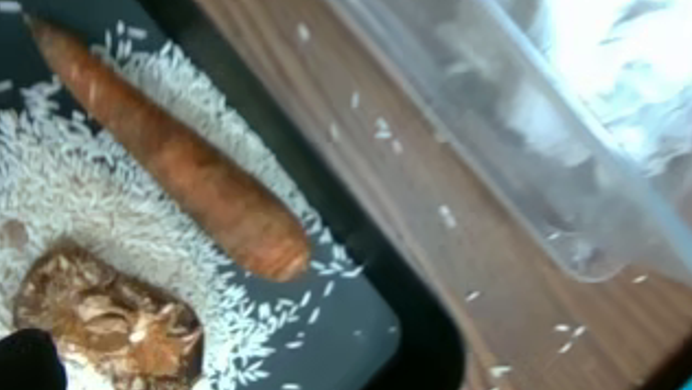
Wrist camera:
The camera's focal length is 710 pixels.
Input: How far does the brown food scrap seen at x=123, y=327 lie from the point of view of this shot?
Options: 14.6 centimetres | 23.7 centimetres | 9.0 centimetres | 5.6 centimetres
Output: 23.7 centimetres
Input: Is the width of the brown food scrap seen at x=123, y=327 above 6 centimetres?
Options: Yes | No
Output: No
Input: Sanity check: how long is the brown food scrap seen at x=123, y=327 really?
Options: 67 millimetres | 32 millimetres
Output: 67 millimetres
